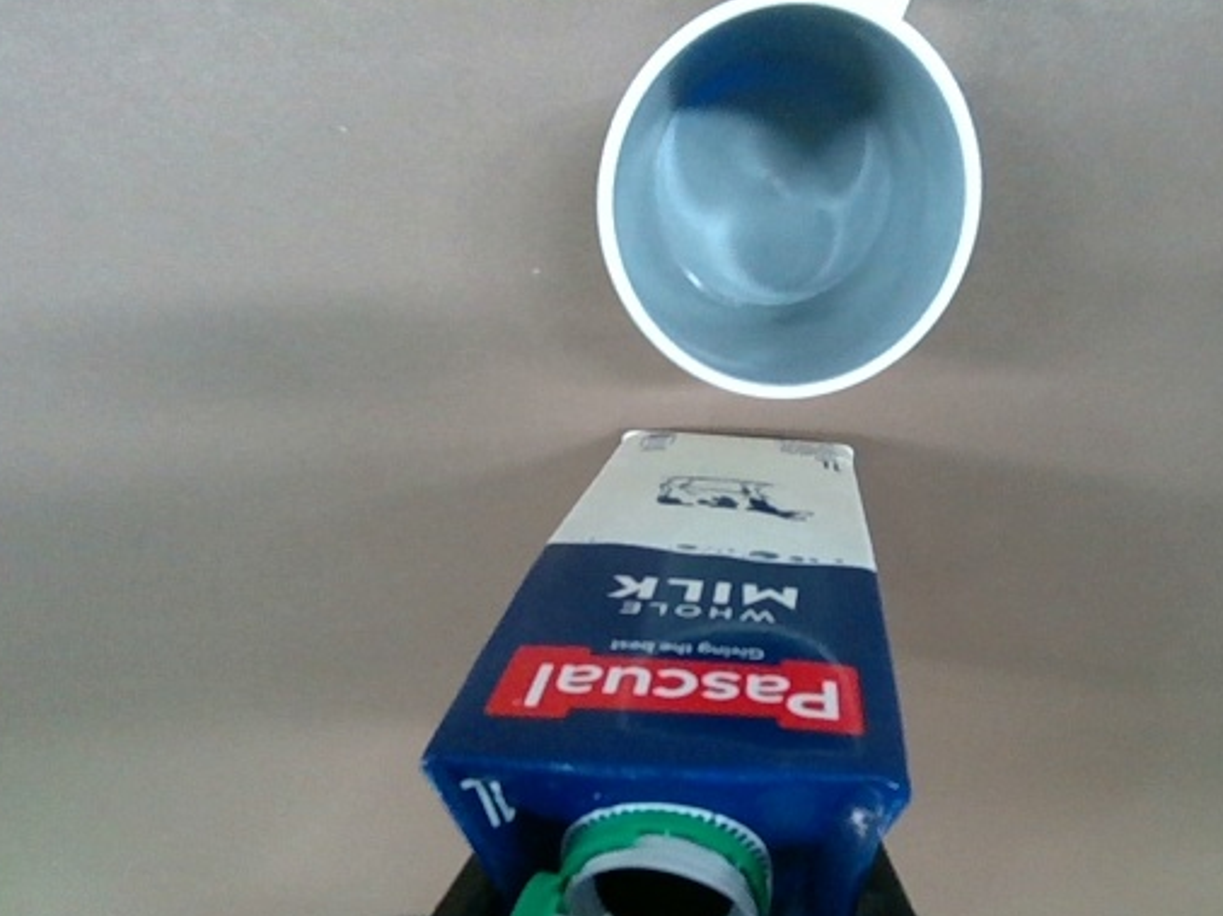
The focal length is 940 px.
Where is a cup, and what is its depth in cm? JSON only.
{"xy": [789, 175], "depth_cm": 28.5}
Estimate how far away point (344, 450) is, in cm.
31.9
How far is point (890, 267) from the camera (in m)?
0.269
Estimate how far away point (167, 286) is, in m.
0.297
